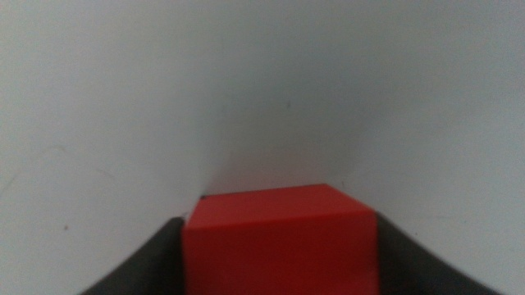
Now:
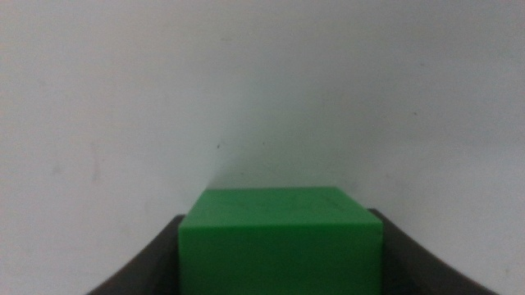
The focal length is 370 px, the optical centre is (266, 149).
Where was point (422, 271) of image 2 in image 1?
on the gripper
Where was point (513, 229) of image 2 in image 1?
out of view
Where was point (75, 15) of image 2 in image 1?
out of view
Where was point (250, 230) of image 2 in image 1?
moved
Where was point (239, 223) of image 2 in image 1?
moved
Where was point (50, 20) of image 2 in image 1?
out of view
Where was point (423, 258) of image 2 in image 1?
on the gripper
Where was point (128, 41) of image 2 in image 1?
out of view
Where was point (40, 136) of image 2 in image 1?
out of view
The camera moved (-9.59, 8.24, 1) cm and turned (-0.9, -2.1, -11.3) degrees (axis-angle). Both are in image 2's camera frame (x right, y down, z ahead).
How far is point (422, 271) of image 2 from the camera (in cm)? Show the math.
Same point in image 1: it moves with the camera, so can't triangulate
Estimated depth ≈ 8.0 cm
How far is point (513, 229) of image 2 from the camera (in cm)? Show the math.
Same point in image 1: out of view, so can't triangulate
Estimated depth ≈ 14.3 cm
